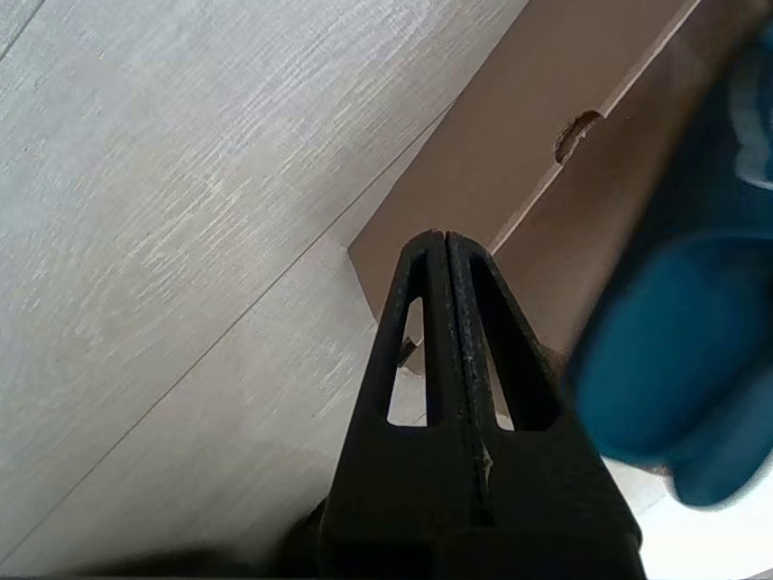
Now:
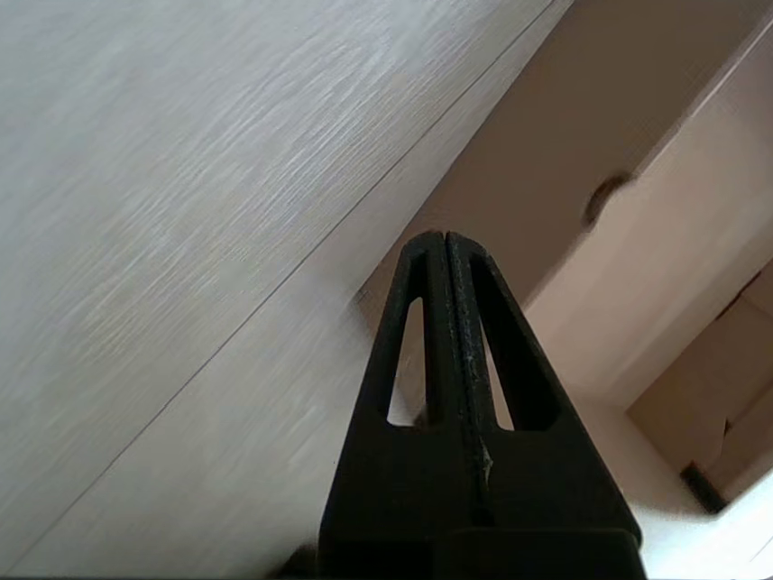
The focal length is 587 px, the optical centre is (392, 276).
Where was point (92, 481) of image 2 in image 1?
[139, 419]
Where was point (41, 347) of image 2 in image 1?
[102, 285]
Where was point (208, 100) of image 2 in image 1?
[265, 57]
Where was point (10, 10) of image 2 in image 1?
out of view
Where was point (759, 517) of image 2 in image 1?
[771, 498]
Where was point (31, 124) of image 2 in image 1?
[107, 74]
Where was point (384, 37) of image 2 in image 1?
[426, 3]
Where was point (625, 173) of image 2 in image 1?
moved
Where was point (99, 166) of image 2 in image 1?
[165, 115]
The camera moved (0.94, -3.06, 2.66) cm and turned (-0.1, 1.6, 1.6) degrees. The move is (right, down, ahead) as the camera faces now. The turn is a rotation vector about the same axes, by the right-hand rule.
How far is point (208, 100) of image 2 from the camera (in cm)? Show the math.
Match in image 1: (265, 57)
Lens distortion: small
With the camera's turn undone = (265, 57) rotated by (0.1, -1.6, -1.6) degrees = (242, 58)
Parallax in y = 58 - 100 = -42 px
Pixels from centre = 58 - 276 = -218 px
Depth = (focal length × move down - pixels from centre × move ahead) / parallax = (587 × (-3.06) - (-218) × 2.66) / (-42) = (-1796.22 - (-579.88)) / (-42) = -1216.34 / (-42) = 29.0 cm
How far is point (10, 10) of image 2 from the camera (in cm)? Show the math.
Match in image 1: out of view, so can't triangulate
Depth by eye ≈ 24.7 cm
